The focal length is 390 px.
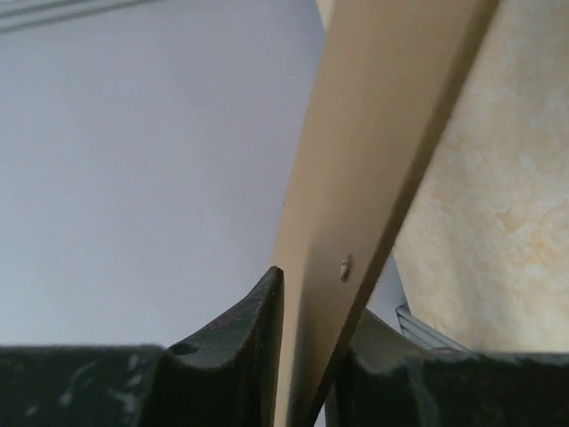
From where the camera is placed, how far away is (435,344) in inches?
27.95

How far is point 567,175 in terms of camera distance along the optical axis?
0.330 meters

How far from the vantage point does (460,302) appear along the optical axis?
0.576 metres

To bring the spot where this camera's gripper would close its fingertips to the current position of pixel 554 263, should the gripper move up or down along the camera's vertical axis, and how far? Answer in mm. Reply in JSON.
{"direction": "down", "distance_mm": 31}

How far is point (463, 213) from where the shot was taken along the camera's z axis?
0.493 meters

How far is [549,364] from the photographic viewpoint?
0.031m

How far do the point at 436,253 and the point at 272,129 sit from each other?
371 mm

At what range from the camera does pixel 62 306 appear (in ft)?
2.222

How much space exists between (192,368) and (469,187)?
0.489 meters

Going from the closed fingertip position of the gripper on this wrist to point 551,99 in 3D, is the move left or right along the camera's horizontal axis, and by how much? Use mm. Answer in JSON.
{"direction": "right", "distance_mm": 228}

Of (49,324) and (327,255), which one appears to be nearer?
(327,255)

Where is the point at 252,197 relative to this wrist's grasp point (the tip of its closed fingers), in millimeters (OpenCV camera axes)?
(-66, -52, 584)

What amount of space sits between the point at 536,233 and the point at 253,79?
532mm

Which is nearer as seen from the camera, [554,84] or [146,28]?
[554,84]

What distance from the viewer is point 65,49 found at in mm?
643

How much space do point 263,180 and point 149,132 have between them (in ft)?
0.705

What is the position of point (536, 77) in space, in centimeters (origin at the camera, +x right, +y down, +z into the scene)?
(22.5, -12.1, 32.6)

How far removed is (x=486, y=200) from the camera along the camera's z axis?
0.444 meters

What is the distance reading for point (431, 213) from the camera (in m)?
0.567

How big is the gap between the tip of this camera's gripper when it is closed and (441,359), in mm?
118

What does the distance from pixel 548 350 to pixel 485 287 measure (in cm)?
10.3

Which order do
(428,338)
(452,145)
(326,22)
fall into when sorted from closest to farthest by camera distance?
(452,145), (326,22), (428,338)

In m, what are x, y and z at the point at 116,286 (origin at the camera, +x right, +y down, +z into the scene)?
(-0.295, 0.129, 0.694)

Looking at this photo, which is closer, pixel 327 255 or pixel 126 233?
pixel 327 255

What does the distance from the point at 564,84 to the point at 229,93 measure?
1.752ft

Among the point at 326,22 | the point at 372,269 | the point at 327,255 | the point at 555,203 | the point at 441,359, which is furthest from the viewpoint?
the point at 326,22

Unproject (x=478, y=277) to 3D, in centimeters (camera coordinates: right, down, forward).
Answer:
(26.8, 8.8, 51.1)
